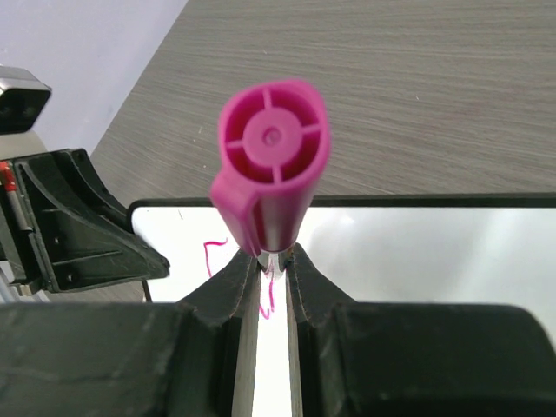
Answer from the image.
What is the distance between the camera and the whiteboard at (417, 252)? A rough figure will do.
Close to 6 inches.

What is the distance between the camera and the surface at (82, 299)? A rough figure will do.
Close to 19 inches.

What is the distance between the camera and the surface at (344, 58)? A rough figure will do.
Close to 16 inches.

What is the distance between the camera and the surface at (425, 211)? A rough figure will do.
Close to 6 inches.

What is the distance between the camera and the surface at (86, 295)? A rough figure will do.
Close to 19 inches.

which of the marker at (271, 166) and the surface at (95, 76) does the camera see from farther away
the surface at (95, 76)

